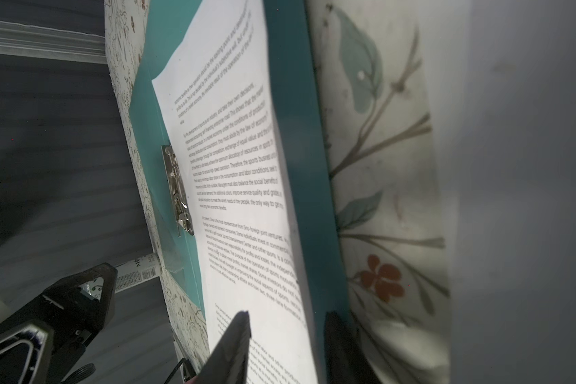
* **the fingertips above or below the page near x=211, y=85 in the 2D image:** Below.
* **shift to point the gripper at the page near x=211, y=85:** Left by 42 mm, then up by 80 mm.
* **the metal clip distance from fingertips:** 202 mm.
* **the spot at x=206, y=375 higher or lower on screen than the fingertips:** Lower.
